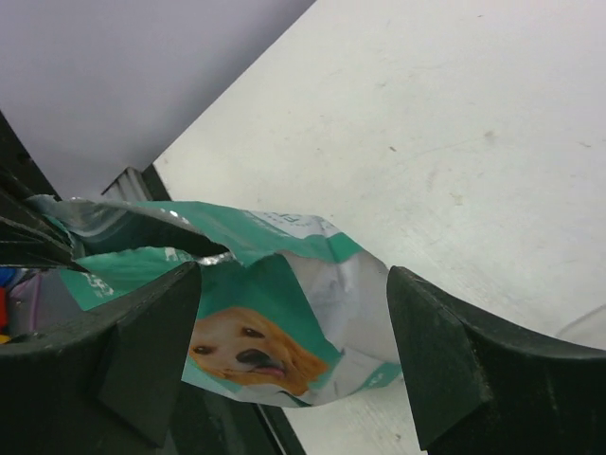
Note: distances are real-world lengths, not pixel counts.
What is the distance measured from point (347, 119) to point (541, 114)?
0.268 meters

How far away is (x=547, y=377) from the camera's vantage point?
54 mm

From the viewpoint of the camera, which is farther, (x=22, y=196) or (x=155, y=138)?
(x=155, y=138)

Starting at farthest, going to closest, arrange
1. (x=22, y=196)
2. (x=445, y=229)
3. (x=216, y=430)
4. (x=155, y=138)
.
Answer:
1. (x=155, y=138)
2. (x=216, y=430)
3. (x=445, y=229)
4. (x=22, y=196)

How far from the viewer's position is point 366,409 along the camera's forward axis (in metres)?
0.435

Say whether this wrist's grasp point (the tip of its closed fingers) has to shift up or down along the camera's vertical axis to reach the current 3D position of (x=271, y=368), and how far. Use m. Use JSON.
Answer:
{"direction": "down", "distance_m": 0.075}

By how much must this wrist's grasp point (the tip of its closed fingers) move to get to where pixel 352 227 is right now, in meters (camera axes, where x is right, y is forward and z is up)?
(0.076, 0.382, 0.018)

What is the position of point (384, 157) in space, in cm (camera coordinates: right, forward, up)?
(12.3, 54.8, 10.0)

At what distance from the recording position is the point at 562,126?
0.450 metres

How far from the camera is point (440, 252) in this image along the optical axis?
463 mm

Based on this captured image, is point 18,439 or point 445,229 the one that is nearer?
point 18,439

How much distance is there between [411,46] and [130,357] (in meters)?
0.642

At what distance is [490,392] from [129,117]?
0.835m

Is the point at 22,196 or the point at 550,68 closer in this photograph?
the point at 22,196

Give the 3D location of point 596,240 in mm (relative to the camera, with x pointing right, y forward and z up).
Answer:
(315, 394, -15)

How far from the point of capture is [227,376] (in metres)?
0.243

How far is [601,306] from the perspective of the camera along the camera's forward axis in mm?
372

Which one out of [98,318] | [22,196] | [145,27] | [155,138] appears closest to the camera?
[98,318]

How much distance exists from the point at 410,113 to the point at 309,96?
0.638ft

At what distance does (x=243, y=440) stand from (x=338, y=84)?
0.566 m

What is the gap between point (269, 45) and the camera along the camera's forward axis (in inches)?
32.49

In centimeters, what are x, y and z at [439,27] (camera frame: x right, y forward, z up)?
(22.1, 58.7, 31.5)

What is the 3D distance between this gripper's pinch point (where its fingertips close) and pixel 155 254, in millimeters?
73

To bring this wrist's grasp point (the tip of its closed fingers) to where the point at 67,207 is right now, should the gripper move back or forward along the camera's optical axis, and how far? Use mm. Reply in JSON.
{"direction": "forward", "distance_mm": 53}

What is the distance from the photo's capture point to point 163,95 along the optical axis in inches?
30.41

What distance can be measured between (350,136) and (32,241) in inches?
18.16

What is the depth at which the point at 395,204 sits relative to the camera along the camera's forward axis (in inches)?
20.24
